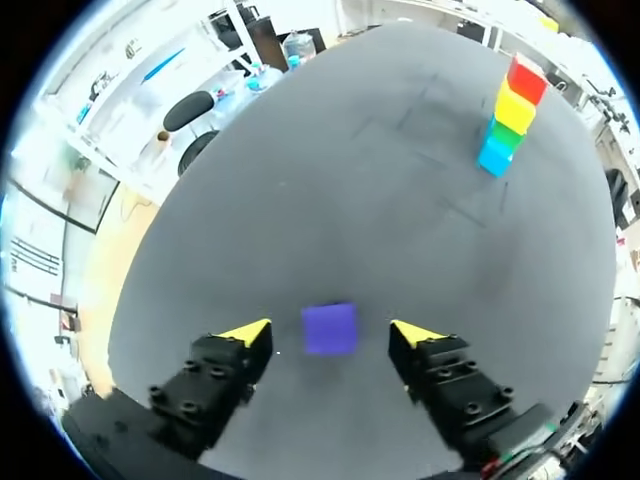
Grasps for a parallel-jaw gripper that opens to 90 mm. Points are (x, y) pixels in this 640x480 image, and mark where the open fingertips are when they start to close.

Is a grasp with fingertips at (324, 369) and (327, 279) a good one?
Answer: Yes

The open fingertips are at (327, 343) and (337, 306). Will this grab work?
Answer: No

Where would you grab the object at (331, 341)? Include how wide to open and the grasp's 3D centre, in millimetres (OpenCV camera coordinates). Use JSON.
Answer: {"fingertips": [[298, 326], [373, 323]], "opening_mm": 53, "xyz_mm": [4, 57, 139]}

